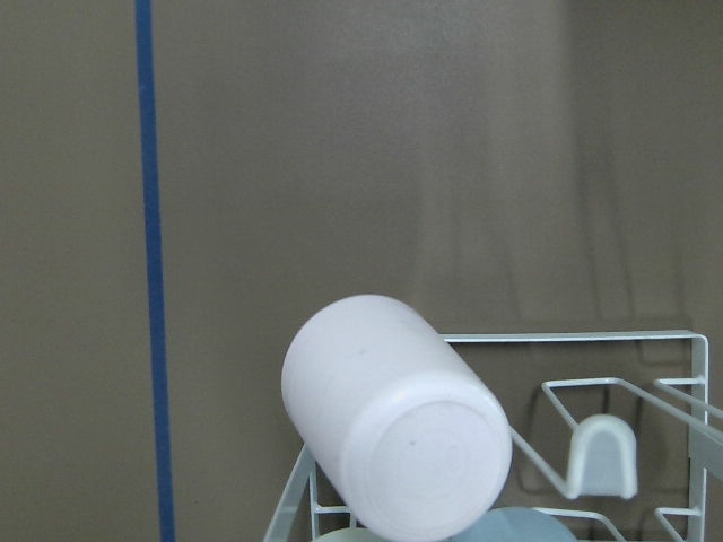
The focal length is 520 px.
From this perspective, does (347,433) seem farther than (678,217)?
No

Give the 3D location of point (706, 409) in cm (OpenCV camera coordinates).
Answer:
(20.0, 8.1, 30.2)

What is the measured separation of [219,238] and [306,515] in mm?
181

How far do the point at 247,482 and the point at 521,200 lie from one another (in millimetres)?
241

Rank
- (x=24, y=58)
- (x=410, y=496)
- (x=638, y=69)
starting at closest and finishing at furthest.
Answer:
1. (x=410, y=496)
2. (x=638, y=69)
3. (x=24, y=58)

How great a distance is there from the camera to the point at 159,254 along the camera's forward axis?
322mm

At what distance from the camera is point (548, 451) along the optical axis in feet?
1.027

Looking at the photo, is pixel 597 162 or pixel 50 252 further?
pixel 50 252

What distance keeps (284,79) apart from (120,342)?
0.628ft

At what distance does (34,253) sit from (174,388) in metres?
0.123

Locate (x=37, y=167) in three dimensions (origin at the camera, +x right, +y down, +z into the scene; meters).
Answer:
(-0.202, -0.063, 0.323)

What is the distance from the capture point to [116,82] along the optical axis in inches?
12.47

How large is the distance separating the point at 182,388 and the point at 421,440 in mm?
214

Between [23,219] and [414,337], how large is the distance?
0.273m

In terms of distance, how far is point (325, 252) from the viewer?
31.6cm

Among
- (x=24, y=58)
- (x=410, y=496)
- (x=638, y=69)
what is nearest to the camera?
(x=410, y=496)

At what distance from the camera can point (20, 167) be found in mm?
324

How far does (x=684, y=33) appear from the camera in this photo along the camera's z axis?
294 mm

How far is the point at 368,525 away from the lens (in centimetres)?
16.2

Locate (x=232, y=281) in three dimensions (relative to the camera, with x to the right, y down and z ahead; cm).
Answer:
(-8.0, 0.8, 32.0)

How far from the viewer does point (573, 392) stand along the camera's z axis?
31.0 cm

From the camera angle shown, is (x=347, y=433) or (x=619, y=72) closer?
(x=347, y=433)

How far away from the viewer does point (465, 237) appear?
310mm
